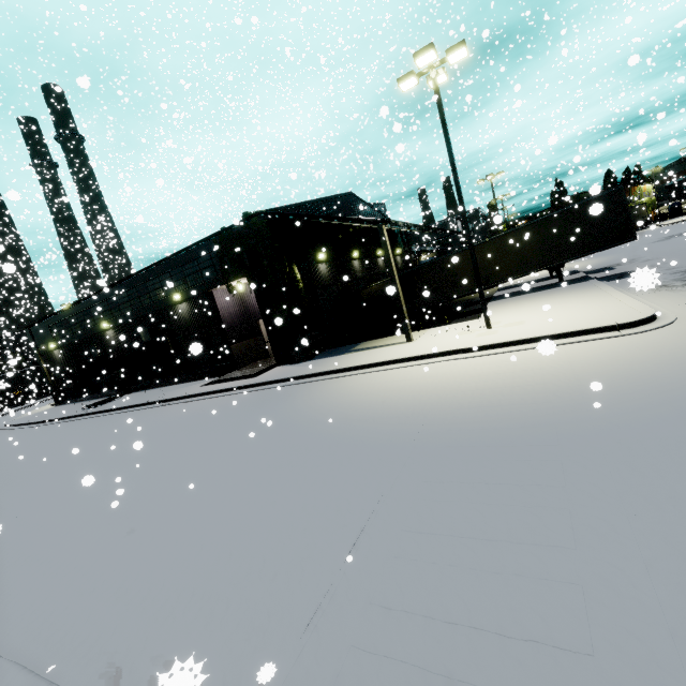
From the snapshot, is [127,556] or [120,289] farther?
[120,289]

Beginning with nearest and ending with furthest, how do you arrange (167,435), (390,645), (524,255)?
(390,645)
(167,435)
(524,255)

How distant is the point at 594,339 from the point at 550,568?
27.2 feet

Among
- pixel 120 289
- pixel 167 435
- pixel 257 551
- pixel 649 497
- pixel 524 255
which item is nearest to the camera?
pixel 649 497

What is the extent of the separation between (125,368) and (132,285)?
6907 mm

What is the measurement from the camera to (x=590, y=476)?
4.40m

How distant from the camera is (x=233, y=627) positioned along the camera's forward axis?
3.65 m

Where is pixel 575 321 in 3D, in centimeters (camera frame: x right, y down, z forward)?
(751, -71, 1110)

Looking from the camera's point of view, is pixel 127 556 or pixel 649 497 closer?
pixel 649 497

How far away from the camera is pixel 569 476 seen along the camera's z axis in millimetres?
4512

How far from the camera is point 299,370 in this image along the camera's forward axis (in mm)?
16047

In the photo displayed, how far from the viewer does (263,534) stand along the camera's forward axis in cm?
509

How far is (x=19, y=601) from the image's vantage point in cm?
512

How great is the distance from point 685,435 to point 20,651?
8934mm

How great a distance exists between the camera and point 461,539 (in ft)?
13.1

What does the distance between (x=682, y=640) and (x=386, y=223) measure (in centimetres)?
1436

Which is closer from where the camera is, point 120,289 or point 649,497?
point 649,497

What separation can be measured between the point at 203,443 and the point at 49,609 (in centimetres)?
546

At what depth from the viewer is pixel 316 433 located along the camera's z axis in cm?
842

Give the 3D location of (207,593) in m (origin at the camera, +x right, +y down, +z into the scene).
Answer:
(-1.67, 3.09, 4.23)

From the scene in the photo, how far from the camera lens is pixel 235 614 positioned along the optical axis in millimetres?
3809

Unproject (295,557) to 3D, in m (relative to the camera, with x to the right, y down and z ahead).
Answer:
(-0.61, 2.77, 4.42)

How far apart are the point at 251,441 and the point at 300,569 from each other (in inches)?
211
